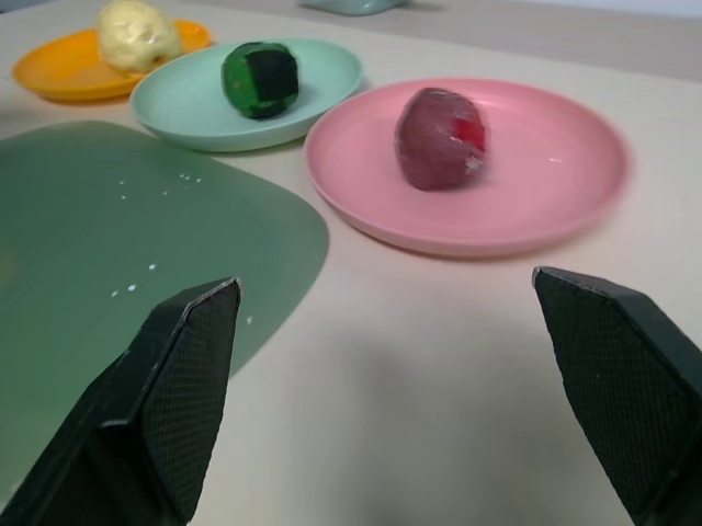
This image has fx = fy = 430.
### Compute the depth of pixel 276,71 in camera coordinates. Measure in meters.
0.316 m

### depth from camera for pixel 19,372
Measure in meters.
0.185 m

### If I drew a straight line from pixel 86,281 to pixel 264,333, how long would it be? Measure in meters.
0.106 m

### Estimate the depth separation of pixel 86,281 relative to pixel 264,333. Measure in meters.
0.030 m

